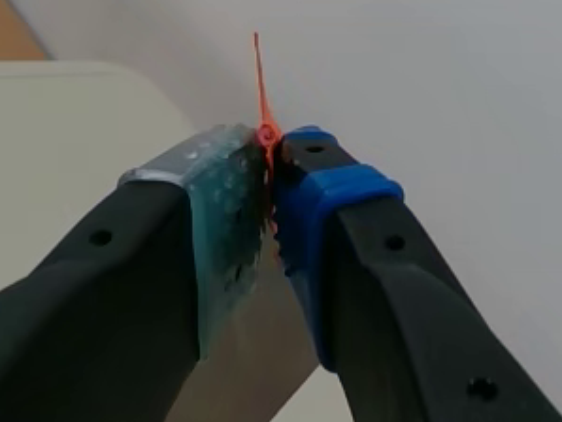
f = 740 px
Operator: how far is pixel (500, 132) from pixel (63, 49) in real life
I need it in inches.
Robot: About 24.4 inches.
Operator: how far is pixel (76, 102) from pixel (115, 76) in real life
I need it in inches.
Robot: About 2.6 inches.
Operator: how far is pixel (485, 285) from pixel (63, 294) in real life
I need it in inches.
Robot: About 25.4 inches.
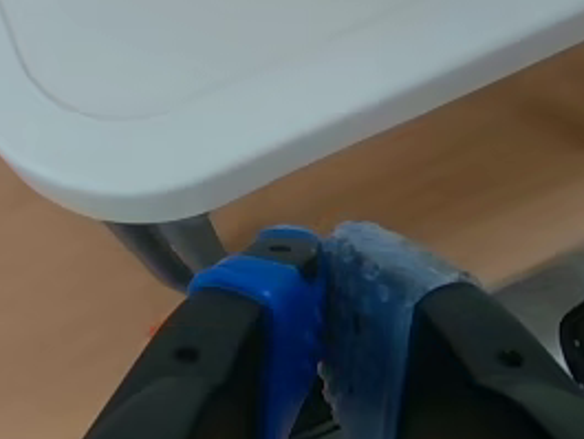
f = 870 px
Operator: how far is pixel (494, 184) from pixel (318, 316) in real life
I need it in inches.
Robot: About 14.7 inches.
Operator: how far is pixel (267, 287) from pixel (393, 73) in real life
I need it in inches.
Robot: About 6.3 inches.
Operator: how far is pixel (254, 334) from pixel (65, 259) in real life
I need it in inches.
Robot: About 16.3 inches.
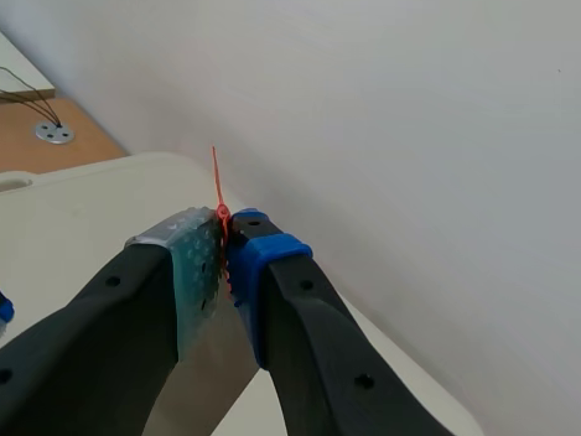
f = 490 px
Operator: how far is pixel (574, 177) from pixel (196, 181) in real life
I need it in inches.
Robot: About 17.6 inches.
Operator: how far is pixel (279, 79) from pixel (486, 107) in real life
I need it in inches.
Robot: About 11.7 inches.
Operator: how far is pixel (375, 45) from pixel (398, 149) in real life
I need it in inches.
Robot: About 5.3 inches.
